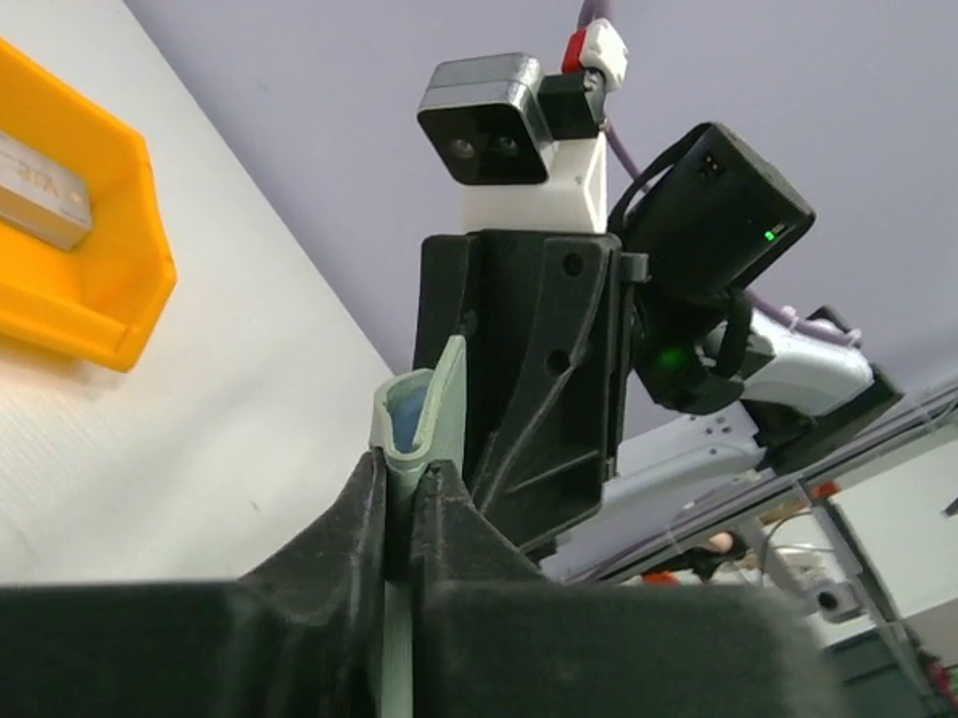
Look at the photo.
> Is the silver-grey card located at (x=37, y=181) within 8 inches of the gripper's fingertips, taking the shortest straight path? (yes/no)
no
> Which side of the holder located at (x=419, y=416) is the silver-grey card located at (x=37, y=181) on in the image, left or right?
left
> To get the holder located at (x=419, y=416) to the silver-grey card located at (x=37, y=181), which way does it have to go in the frame: down or up?
up
> Imagine the robot picked up the silver-grey card located at (x=37, y=181) and placed it at the holder located at (x=419, y=416). Would it have moved the object closer to the camera or farther from the camera?
closer
